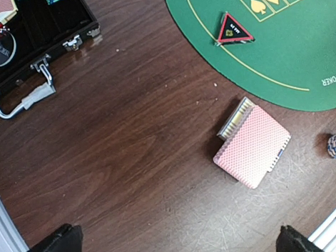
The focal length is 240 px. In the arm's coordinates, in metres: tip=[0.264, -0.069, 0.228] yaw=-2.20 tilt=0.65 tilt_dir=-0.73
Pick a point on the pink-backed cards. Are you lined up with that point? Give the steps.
Pink-backed cards: at (254, 146)
Going straight down, the gripper lands at: (163, 193)
Gap right in the image ≈ 0.113 m
Gap up in the image ≈ 0.061 m
Image right, in the arm's axes = (cos(yaw), sin(yaw)) = (cos(-2.20), sin(-2.20)) = (-0.589, -0.808)
Image up, in the arm's axes = (-sin(yaw), cos(yaw)) = (0.808, -0.589)
Move = gap right × image right + gap up × image up = 0.113 × (-0.589, -0.808) + 0.061 × (0.808, -0.589) = (-0.017, -0.127) m
Target = tip + move = (0.264, -0.069) + (-0.017, -0.127) = (0.247, -0.196) m
Length of the move = √((-0.017)² + (-0.127)²) = 0.128 m
Lined up (within 0.02 m)? 0.128 ≥ 0.02, so no
